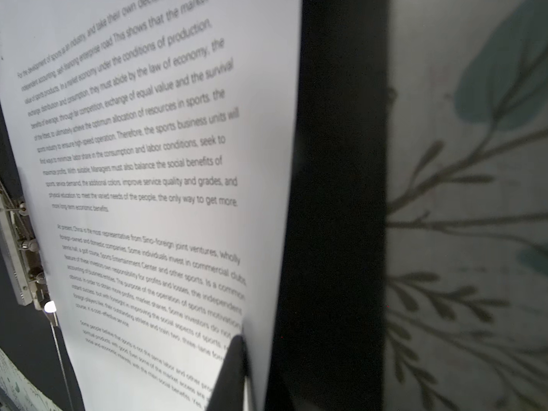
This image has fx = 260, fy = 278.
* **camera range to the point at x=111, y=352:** 155 millimeters
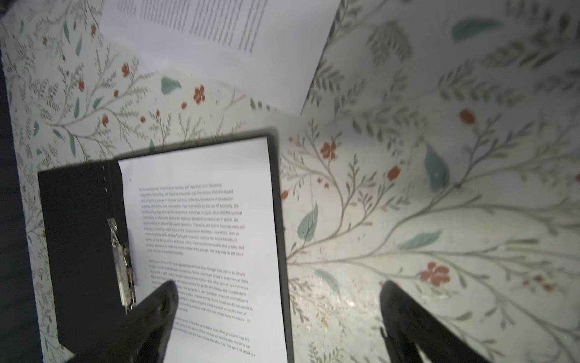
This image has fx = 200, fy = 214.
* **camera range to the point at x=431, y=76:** 129 millimeters
